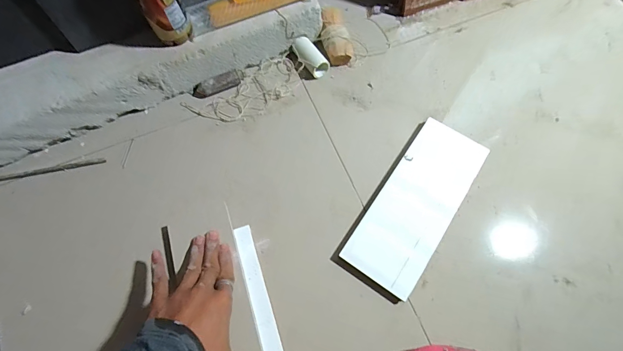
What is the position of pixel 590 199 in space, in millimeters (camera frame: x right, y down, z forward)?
(379, 33, 444)

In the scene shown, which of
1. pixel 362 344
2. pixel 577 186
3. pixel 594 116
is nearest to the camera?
pixel 362 344

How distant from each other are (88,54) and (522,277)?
2.188 feet

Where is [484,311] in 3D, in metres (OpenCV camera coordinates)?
(0.215, 0.168, 0.406)

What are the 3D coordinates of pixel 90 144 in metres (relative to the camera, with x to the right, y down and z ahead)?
(-0.345, -0.048, 0.510)

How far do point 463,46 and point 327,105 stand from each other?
250 millimetres

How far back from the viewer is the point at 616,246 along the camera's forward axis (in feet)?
1.40

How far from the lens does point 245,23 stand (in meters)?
0.48

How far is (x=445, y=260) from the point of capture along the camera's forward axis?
431mm

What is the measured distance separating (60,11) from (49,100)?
117 millimetres

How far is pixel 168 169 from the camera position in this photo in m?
0.49

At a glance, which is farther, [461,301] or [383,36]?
[383,36]

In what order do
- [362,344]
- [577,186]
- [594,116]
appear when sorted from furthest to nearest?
[594,116], [577,186], [362,344]

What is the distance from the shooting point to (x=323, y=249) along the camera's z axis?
443 mm

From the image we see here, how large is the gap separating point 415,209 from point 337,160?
0.13 metres

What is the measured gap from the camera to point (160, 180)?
488 millimetres

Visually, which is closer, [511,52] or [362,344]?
[362,344]

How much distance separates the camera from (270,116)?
0.52 m

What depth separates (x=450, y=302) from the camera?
0.41 m

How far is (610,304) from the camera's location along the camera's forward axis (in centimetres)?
40.1

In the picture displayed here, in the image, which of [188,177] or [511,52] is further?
[511,52]

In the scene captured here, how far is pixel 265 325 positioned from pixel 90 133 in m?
0.40

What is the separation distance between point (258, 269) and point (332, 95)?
0.29 meters
